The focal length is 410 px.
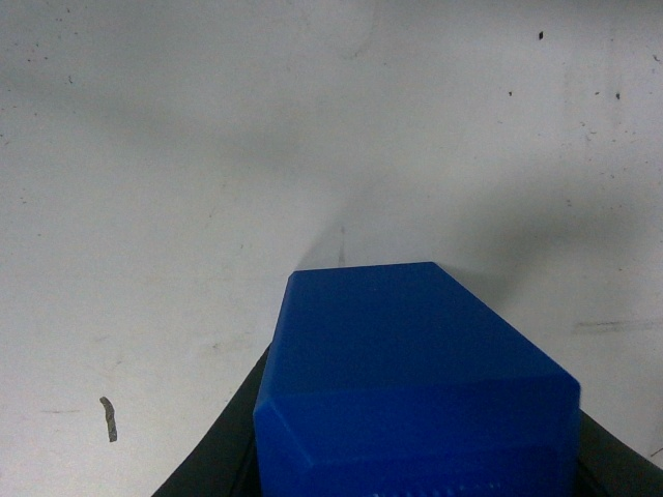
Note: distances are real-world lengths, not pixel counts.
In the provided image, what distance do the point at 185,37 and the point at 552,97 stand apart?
0.343 ft

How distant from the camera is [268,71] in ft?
0.367

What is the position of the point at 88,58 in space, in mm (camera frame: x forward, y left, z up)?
(107, 64, 51)

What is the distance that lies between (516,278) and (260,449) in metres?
0.099

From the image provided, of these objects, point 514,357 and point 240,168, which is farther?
point 240,168

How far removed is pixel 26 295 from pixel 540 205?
155 mm

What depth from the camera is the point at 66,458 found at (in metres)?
0.130

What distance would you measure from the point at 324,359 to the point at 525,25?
11.0 cm

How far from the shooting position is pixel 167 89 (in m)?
0.110

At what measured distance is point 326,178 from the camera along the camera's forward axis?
11.9cm

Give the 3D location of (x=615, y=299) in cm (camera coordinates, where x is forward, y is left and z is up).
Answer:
(13.5, -9.3, -1.5)

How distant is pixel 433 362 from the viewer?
65 mm

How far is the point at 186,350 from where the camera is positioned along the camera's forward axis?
0.414ft

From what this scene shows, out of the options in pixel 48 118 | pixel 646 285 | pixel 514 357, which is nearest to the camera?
pixel 514 357

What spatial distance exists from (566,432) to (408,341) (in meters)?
0.027

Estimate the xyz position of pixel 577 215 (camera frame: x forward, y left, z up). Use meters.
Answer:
(0.128, -0.077, 0.012)

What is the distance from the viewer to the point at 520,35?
11.5 centimetres

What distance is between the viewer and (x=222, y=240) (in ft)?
0.394

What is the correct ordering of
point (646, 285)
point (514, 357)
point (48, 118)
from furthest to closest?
point (646, 285), point (48, 118), point (514, 357)

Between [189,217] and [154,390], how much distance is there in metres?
0.056

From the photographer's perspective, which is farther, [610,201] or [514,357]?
[610,201]

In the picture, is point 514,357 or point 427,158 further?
point 427,158

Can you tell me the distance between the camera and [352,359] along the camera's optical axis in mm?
67
